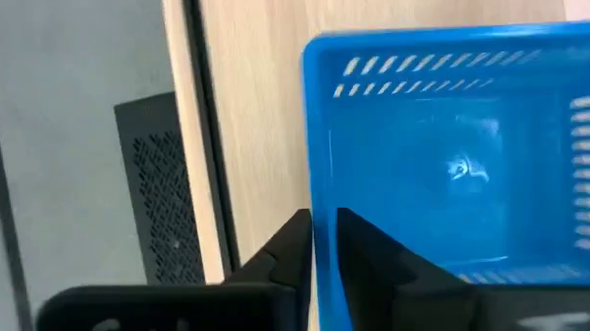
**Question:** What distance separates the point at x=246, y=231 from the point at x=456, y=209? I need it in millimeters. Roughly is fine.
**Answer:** 131 millimeters.

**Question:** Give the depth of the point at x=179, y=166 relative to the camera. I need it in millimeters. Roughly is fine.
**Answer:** 542 millimeters.

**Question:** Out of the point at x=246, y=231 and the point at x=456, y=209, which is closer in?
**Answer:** The point at x=456, y=209.

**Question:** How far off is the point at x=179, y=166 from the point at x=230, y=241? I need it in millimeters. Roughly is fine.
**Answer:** 356 millimeters.

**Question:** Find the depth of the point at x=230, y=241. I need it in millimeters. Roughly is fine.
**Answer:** 225 millimeters.

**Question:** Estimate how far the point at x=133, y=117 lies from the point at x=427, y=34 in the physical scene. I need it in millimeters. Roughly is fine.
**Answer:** 562 millimeters.

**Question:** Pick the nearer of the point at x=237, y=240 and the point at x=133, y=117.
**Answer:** The point at x=237, y=240.

